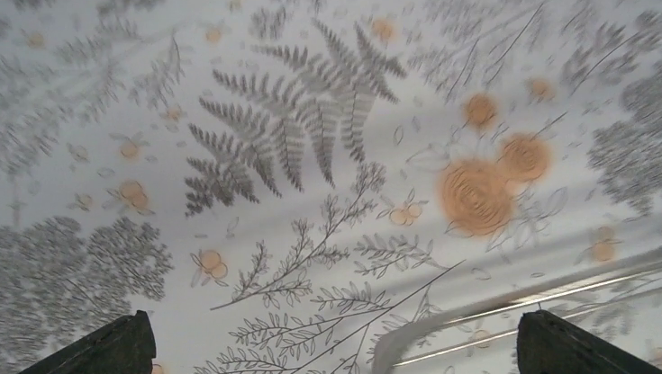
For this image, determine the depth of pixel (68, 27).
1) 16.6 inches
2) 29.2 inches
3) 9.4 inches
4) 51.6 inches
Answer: 3
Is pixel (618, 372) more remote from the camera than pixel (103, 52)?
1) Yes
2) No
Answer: 2
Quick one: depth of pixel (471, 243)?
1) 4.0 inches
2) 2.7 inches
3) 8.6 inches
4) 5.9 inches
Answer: 3
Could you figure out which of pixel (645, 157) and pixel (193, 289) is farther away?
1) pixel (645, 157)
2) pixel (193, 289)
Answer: 1
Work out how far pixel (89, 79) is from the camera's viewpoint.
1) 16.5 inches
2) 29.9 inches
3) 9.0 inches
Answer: 3
